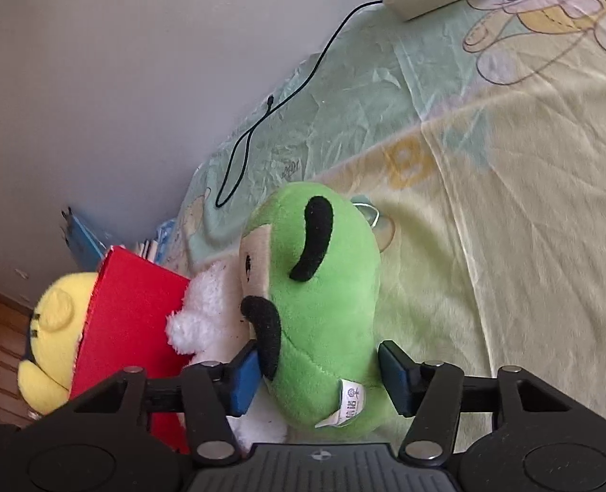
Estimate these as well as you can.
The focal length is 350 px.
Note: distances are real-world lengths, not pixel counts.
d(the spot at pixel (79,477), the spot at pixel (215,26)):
59.3 centimetres.
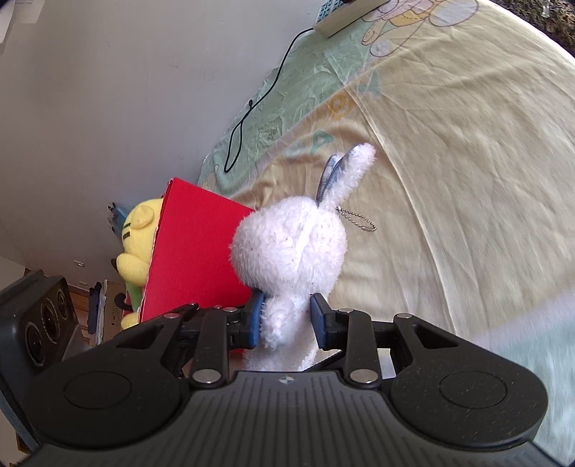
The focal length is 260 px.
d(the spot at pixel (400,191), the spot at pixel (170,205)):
24.2 centimetres.
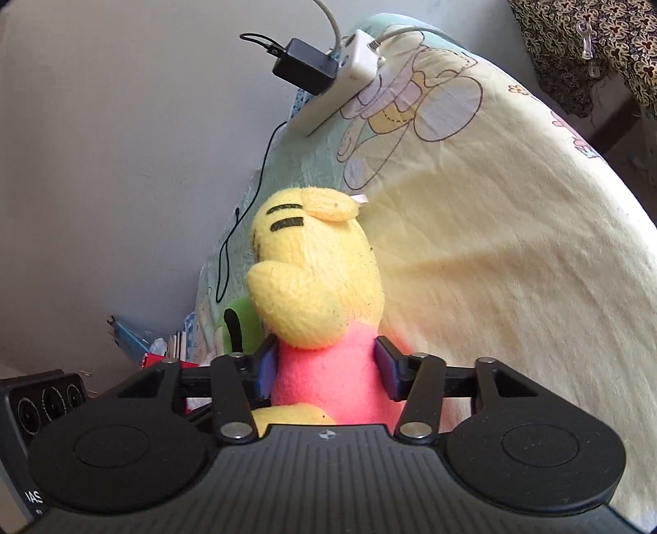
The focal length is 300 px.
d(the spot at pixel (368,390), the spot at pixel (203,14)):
55.7 centimetres.
